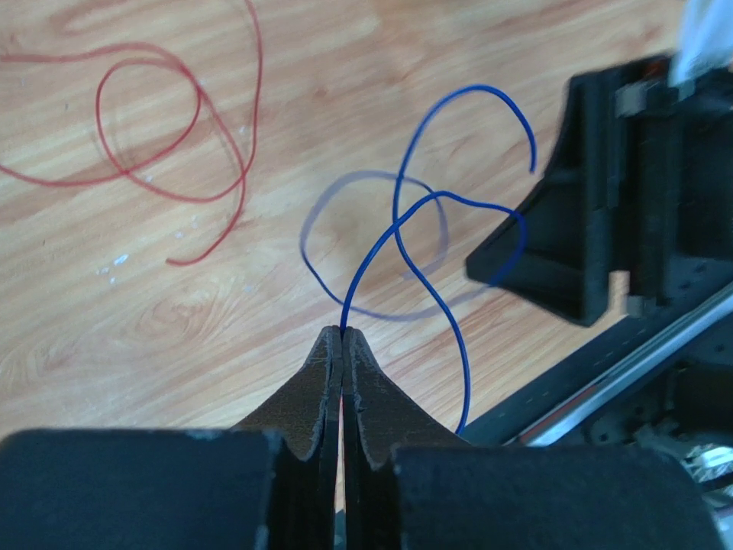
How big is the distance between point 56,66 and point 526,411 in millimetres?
402

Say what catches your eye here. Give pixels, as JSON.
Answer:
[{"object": "red cable", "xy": [245, 172]}, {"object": "thin blue cable", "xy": [395, 224]}]

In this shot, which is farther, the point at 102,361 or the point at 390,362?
the point at 390,362

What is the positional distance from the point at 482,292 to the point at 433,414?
0.097 meters

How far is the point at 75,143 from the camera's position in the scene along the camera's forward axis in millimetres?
298

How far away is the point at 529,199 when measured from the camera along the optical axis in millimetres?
220

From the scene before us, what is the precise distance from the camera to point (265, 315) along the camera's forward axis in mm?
326

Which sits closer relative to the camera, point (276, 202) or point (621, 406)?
point (276, 202)

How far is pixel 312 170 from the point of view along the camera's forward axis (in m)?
0.344

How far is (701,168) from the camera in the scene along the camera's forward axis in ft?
0.586

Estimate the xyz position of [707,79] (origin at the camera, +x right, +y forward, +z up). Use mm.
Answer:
(127, 189, 73)

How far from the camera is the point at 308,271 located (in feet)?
1.107

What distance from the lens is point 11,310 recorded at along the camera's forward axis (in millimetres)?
280

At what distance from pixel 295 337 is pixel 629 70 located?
23.7 cm

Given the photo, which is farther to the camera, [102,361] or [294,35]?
[294,35]

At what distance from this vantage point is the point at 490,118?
1.289 feet

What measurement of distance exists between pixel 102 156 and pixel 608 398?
409 millimetres

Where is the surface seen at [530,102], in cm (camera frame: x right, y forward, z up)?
(13.2, 40.6, 13.9)
